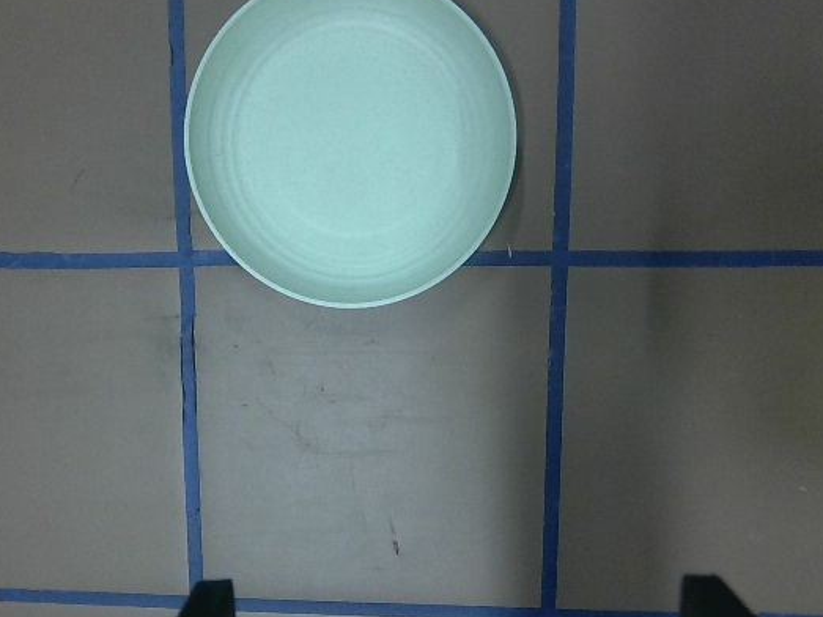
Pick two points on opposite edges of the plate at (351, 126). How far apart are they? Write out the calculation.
Physical size ~ 19.9 cm
Edge pixels: (184, 136), (515, 136)
Size in pixels = 515 - 184 = 331 px
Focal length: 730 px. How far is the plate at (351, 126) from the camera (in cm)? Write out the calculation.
Depth = focal length * physical size / size in pixels = 730 * 19.9 / 331 = 43.9 cm
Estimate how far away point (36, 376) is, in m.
0.49
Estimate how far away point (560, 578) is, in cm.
48.9
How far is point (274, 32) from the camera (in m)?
0.44
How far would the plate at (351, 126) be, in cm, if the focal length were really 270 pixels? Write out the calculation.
Depth = focal length * physical size / size in pixels = 270 * 19.9 / 331 = 16.2 cm
